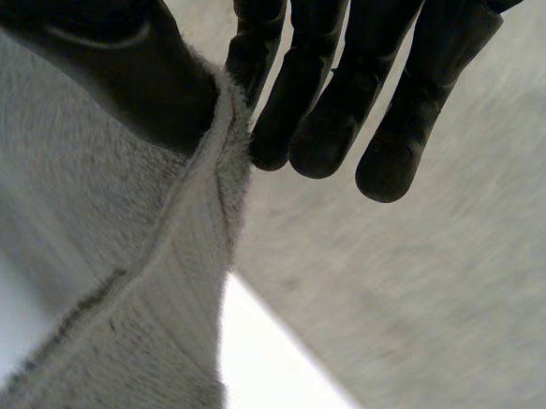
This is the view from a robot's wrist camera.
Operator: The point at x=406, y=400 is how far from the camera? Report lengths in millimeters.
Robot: 627 millimetres
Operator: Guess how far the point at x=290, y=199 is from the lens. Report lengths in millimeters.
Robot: 710 millimetres
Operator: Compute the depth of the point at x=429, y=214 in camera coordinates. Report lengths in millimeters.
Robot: 616 millimetres
